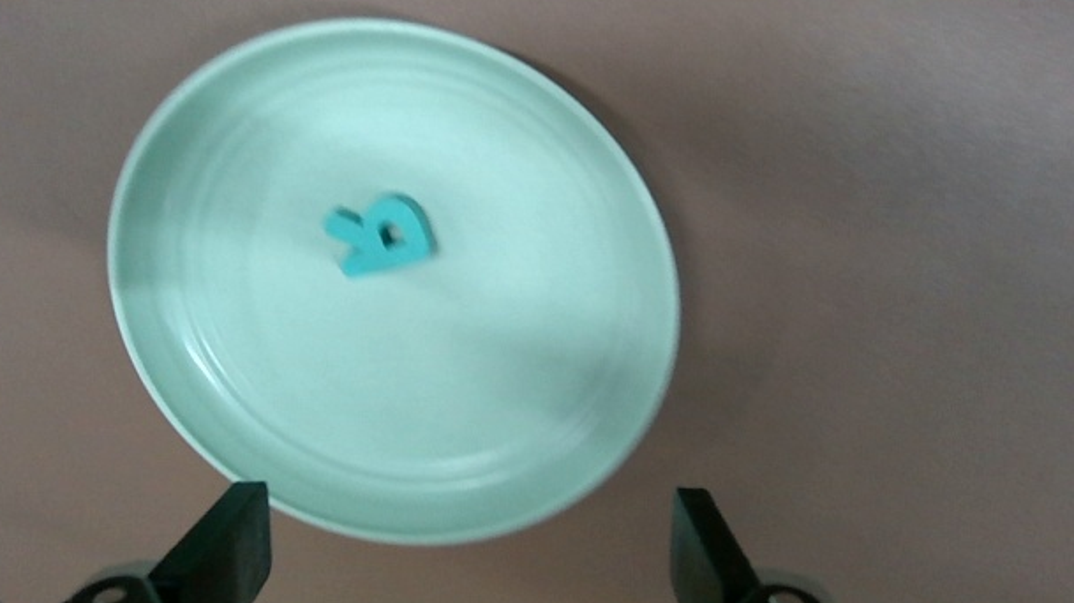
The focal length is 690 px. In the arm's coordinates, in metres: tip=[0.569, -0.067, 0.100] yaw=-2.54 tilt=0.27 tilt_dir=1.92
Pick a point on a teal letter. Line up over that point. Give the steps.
Teal letter: at (380, 235)
Where the gripper would land: (505, 331)
Offset right in the picture ≈ -0.044 m
Offset up in the picture ≈ 0.041 m
Picture right, in the arm's axes = (cos(yaw), sin(yaw)) = (cos(-2.54), sin(-2.54)) = (-0.824, -0.566)
Picture up, in the arm's axes = (-sin(yaw), cos(yaw)) = (0.566, -0.824)
Move = offset right × picture right + offset up × picture up = -0.044 × (-0.824, -0.566) + 0.041 × (0.566, -0.824) = (0.059, -0.009) m
Goal = tip + move = (0.569, -0.067) + (0.059, -0.009) = (0.628, -0.076) m
Distance to move = √(0.059² + (-0.009)²) = 0.060 m
Already lined up (within 0.02 m)? 0.060 ≥ 0.02, so no
